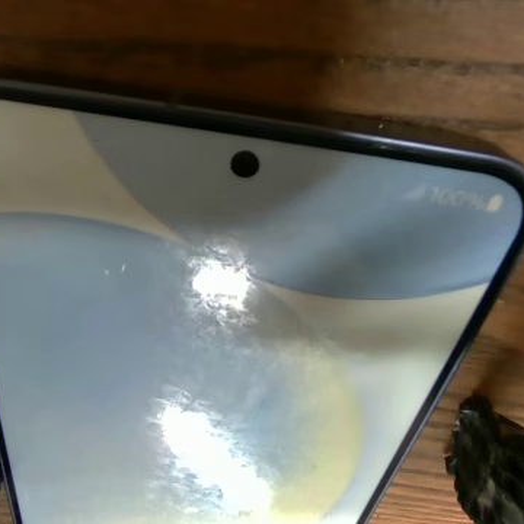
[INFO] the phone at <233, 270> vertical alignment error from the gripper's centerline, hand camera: up: 40 mm
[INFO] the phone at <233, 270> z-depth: 72 mm
